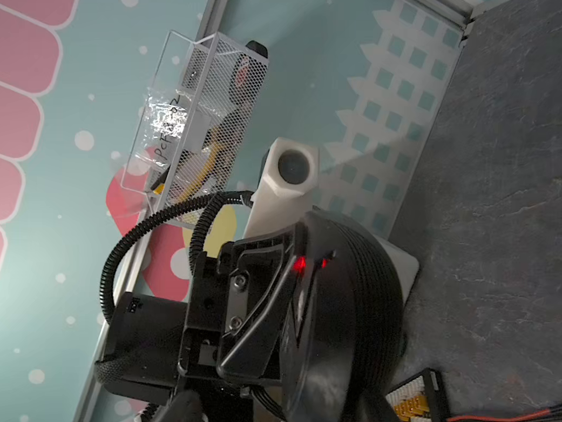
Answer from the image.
What's the depth to the surface at column 61, row 272? Answer in millimetres. Number only. 643
Next, the distance between the surface at column 61, row 272 and the black oval mouse at column 330, row 303. Answer in millimetres. Number only. 682
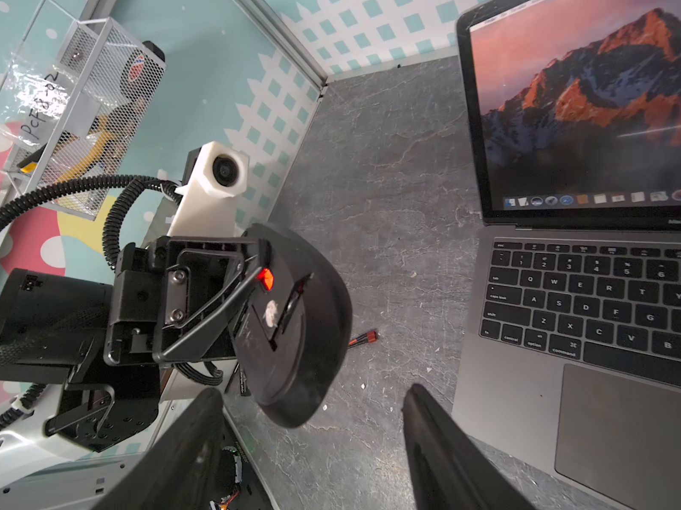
What's the depth to the black mouse at column 308, row 309? Answer in millimetres. Number only. 102
Next, the distance between the small red light at column 266, row 279 and the surface at column 303, row 113. Answer in millimetres. Number only. 731
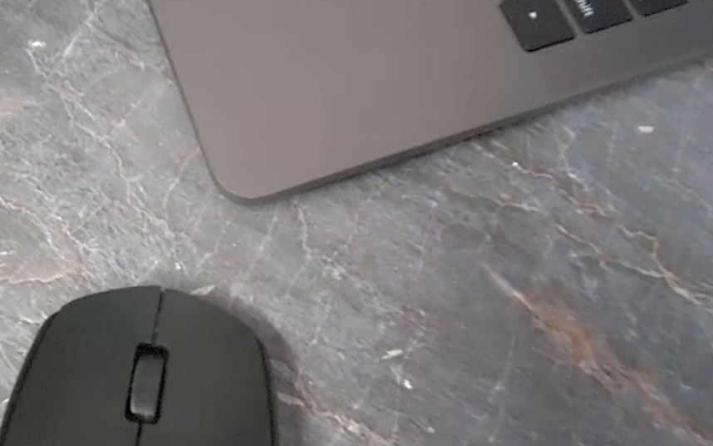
What's the depth to the surface at column 510, row 180? Answer in millimetres. Number only. 177
Next, the distance between the surface at column 558, row 437 and the surface at column 550, row 52. Answer in millimetres. Number only. 99
